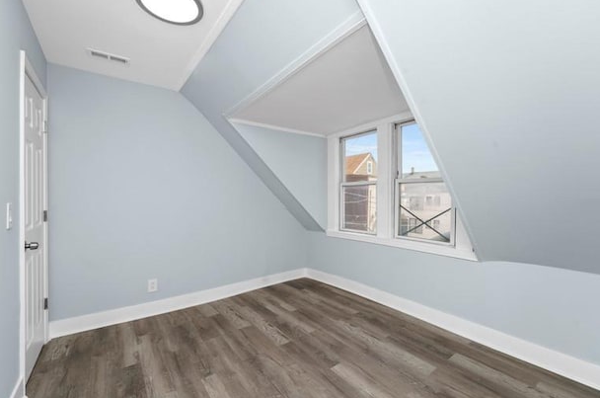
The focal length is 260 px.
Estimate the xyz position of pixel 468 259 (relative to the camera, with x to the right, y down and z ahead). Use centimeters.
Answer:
(145, 52, 227)

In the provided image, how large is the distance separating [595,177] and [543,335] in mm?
1340

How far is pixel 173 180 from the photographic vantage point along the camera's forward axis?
279cm

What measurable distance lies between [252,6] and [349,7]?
0.59 meters

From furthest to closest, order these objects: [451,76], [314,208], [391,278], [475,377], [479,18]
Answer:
[314,208] > [391,278] > [475,377] > [451,76] > [479,18]

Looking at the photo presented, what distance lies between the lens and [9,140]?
1.37 m

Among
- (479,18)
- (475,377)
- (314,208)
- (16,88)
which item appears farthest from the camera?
(314,208)

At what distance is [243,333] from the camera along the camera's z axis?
7.74 ft

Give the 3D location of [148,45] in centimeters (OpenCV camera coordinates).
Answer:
(-117, -118, 199)

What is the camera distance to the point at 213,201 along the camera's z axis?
307 cm

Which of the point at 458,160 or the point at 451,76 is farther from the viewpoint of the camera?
the point at 458,160

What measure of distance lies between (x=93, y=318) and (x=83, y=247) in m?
0.67

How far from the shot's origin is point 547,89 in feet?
3.57

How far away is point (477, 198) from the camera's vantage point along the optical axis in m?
1.69

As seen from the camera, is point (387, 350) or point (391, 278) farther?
point (391, 278)

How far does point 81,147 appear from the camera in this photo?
7.65 ft

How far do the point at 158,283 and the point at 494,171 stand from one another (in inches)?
120

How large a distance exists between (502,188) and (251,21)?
1797 mm

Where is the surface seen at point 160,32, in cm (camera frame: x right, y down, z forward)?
(-98, -117, 182)

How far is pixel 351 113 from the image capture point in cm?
271

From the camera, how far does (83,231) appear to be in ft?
7.66

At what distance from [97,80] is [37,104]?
574 mm
